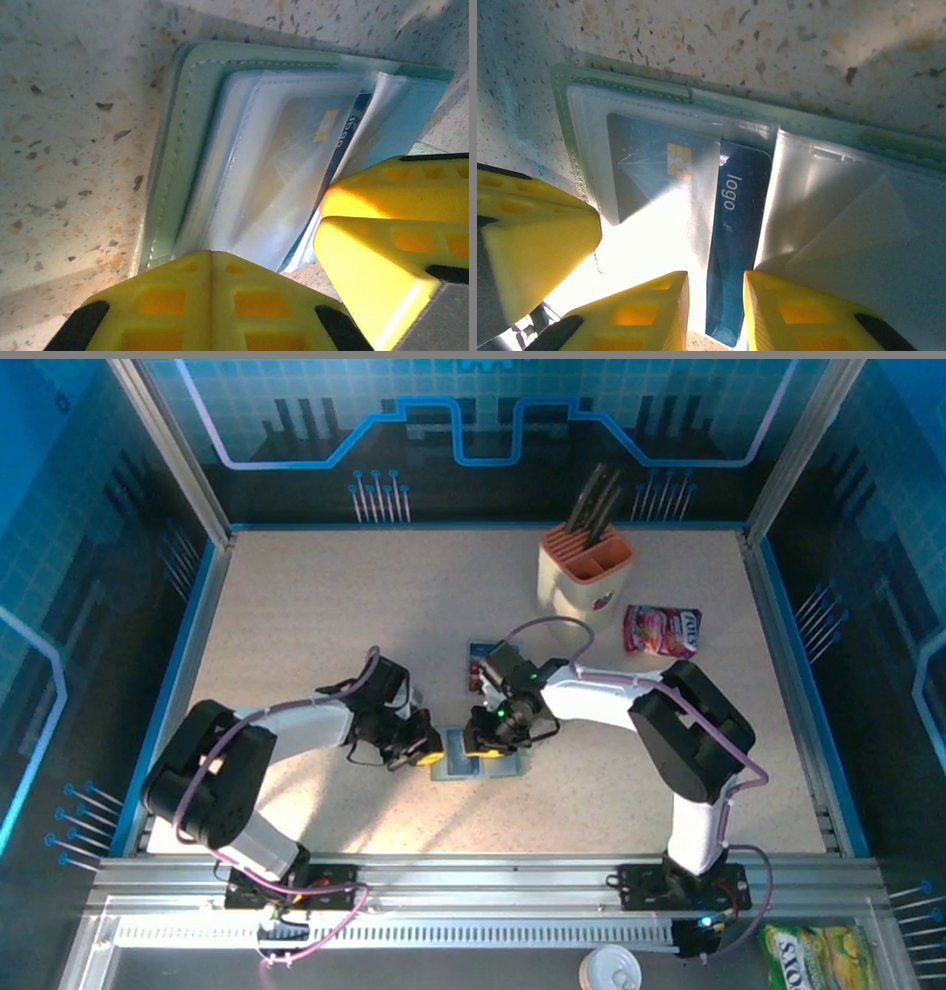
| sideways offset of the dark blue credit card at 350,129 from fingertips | right 5 cm |
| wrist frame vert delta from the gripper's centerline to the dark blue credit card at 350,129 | up 3 cm |
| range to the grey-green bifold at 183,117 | 7 cm |
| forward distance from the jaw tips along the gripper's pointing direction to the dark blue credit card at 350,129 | 4 cm |
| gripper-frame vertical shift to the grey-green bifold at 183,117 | up 5 cm |
